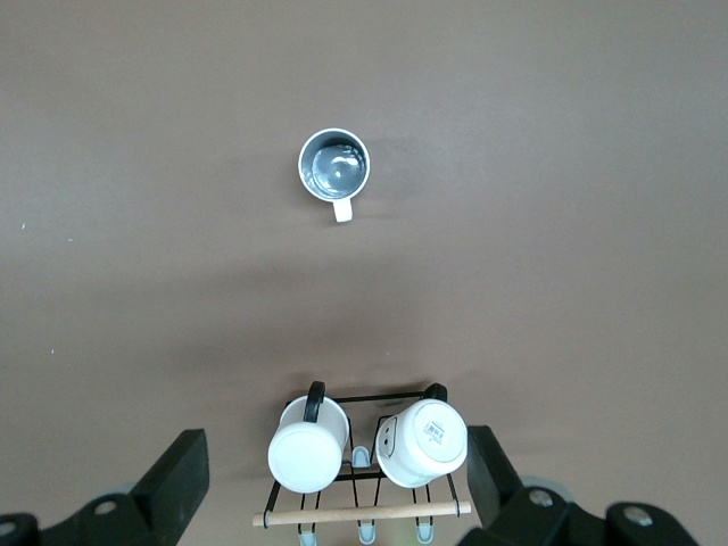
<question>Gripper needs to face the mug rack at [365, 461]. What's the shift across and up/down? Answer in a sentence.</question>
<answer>It needs 0.013 m right and 0.213 m down.</answer>
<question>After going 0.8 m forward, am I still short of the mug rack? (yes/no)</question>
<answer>no</answer>
